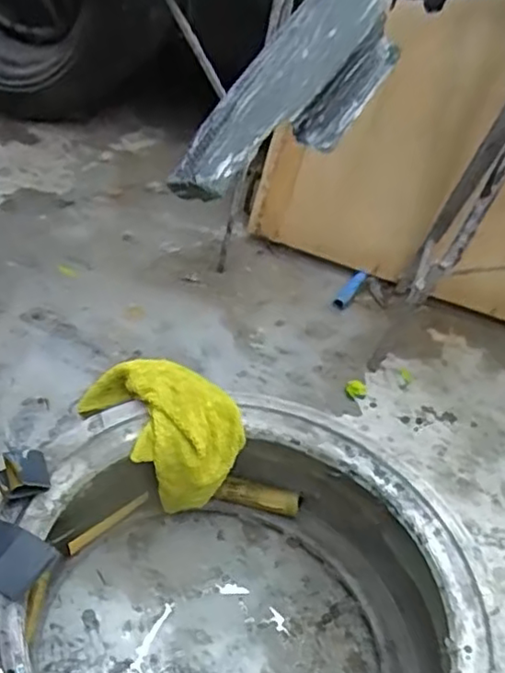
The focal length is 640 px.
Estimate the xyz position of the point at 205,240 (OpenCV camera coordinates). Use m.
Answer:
(-0.108, -0.181, 1.379)

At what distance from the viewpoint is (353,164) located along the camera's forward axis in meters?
1.319

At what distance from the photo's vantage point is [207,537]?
36.46 inches

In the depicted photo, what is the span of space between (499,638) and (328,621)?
25.8 centimetres

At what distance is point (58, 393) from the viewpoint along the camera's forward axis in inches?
41.74

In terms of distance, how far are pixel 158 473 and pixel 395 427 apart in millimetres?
515

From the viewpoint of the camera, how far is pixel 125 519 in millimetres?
884

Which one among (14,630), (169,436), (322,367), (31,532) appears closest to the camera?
(14,630)

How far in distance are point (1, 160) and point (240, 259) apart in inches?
22.82

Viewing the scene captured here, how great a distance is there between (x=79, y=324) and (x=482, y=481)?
74.8 centimetres

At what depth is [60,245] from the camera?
4.234ft

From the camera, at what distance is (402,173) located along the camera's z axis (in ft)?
4.397

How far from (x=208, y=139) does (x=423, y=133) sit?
0.699m

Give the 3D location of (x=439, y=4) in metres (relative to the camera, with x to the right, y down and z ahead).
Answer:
(0.247, -0.446, 1.058)

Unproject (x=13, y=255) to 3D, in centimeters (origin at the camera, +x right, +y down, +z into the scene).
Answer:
(-46.5, -14.6, 123.0)

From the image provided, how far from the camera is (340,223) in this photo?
140.6 cm

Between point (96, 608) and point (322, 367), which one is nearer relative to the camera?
point (96, 608)

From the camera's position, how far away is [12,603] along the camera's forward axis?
22.72 inches

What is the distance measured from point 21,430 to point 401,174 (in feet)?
2.802

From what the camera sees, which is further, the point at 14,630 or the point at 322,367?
the point at 322,367

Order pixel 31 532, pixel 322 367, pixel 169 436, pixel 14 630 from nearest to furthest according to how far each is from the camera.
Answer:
1. pixel 14 630
2. pixel 31 532
3. pixel 169 436
4. pixel 322 367

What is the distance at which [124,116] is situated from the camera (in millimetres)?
1679

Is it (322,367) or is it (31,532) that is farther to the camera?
(322,367)
